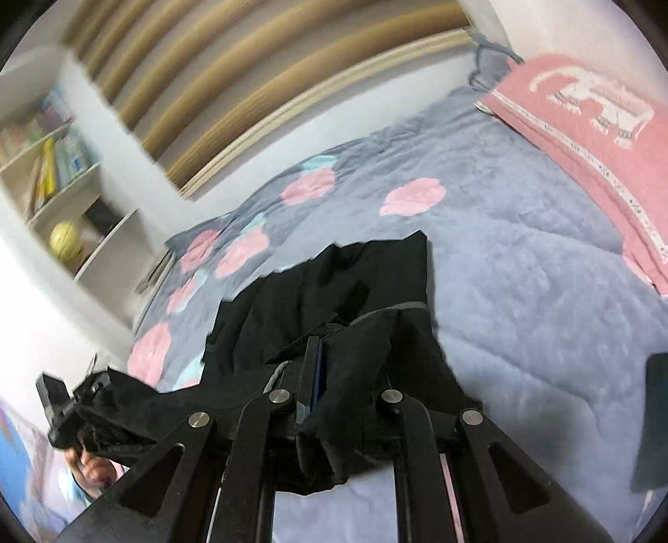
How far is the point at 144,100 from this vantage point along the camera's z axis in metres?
0.705

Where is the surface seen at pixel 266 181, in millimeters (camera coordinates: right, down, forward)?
(-287, -386, 1056)

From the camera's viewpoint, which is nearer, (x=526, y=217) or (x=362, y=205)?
(x=526, y=217)

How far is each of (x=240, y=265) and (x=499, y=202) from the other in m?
0.699

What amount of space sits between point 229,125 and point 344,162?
1.570 ft

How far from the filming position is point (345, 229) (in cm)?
60.1

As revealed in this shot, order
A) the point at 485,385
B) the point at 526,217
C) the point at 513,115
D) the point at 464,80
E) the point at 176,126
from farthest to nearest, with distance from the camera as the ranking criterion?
the point at 176,126, the point at 464,80, the point at 513,115, the point at 526,217, the point at 485,385

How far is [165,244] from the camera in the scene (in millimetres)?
1269

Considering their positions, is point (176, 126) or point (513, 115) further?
point (176, 126)

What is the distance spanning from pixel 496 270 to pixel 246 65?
0.972m

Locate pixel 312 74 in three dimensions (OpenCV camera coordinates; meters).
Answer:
(-0.073, -0.680, 0.719)

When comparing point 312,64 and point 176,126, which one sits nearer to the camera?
point 312,64

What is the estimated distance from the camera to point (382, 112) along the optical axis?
833 mm

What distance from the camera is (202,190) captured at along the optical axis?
1071 mm

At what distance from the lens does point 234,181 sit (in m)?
1.052

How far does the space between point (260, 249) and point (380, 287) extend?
0.487 meters

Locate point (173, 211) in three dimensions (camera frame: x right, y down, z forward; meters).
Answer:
(-0.823, -0.311, 1.147)

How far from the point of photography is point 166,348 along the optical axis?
718 mm

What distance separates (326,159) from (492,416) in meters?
0.932

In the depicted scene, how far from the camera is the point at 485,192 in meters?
0.434

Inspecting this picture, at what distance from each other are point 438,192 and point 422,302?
295 mm

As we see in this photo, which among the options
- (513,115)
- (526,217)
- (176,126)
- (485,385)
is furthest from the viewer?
(176,126)

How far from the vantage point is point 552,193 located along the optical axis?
33.0cm
